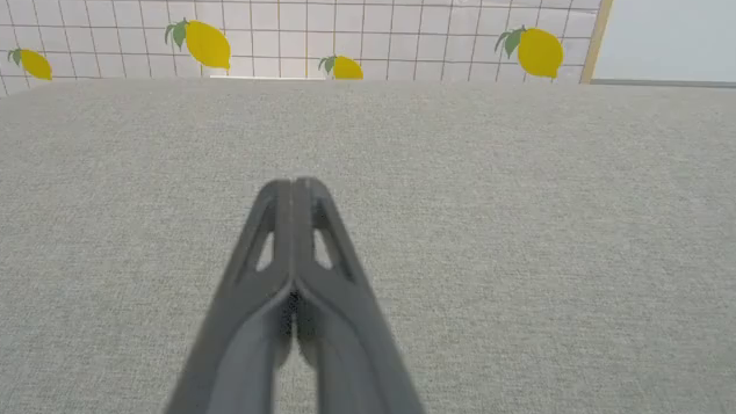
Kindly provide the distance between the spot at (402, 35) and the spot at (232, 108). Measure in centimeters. About 61.8 centimeters
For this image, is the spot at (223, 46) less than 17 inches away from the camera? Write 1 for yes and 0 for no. 0
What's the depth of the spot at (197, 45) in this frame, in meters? About 0.994 meters
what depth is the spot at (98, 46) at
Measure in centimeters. About 98.3 centimeters
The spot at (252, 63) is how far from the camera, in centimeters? About 102.0 centimeters
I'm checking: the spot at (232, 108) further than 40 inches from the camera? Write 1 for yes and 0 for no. 0
